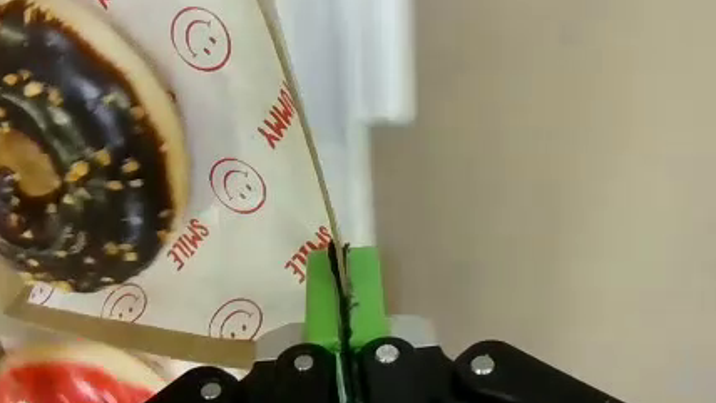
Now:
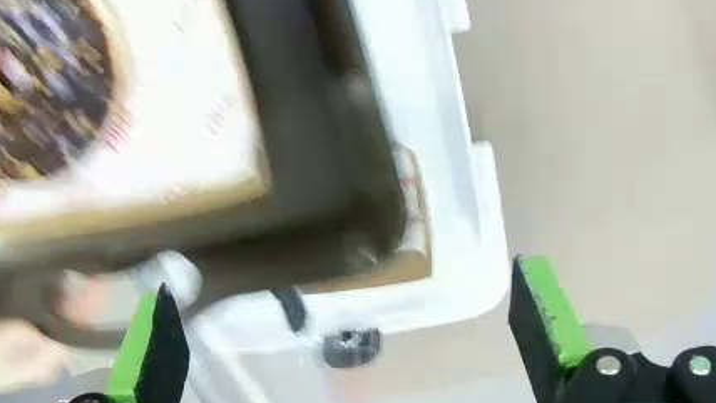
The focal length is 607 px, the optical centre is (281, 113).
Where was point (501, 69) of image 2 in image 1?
[529, 173]
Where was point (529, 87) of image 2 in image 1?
[566, 206]
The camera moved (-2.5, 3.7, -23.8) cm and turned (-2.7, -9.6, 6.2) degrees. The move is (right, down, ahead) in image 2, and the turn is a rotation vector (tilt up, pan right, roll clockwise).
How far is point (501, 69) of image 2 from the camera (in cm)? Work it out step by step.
Same point in image 1: (529, 173)
Lens distortion: too large to triangulate
Depth by eye ≈ 47.2 cm
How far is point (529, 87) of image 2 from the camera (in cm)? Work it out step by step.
Same point in image 1: (566, 206)
Lens distortion: too large to triangulate
Depth by eye ≈ 47.9 cm
